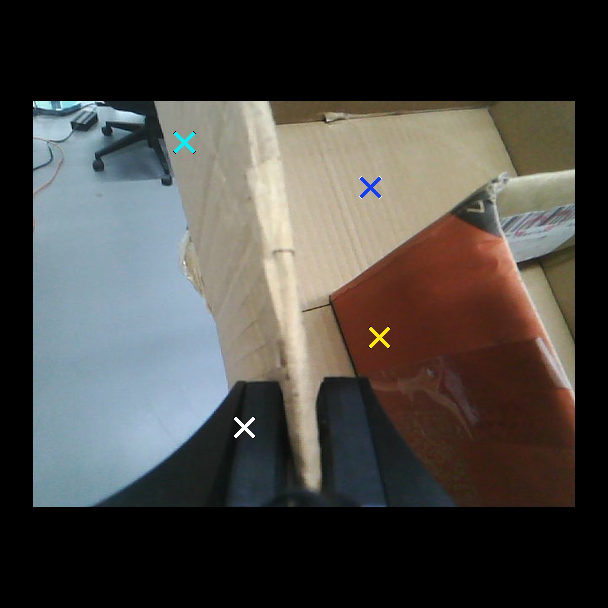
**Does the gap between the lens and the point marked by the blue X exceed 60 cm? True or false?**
False

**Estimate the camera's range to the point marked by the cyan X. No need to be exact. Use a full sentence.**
The distance from the camera to the point marked by the cyan X is 18 cm.

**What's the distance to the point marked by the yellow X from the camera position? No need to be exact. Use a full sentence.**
The point marked by the yellow X has a depth from the camera of 27 cm.

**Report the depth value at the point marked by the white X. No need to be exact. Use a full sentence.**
Looking through the camera, the point marked by the white X is about 9 cm away.

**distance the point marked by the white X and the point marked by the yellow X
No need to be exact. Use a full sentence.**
A straight line from the point marked by the white X to the point marked by the yellow X would be 19 cm long.

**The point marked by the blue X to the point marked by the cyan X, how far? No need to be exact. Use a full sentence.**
The segment joining the point marked by the blue X and the point marked by the cyan X has a length of 19 cm.

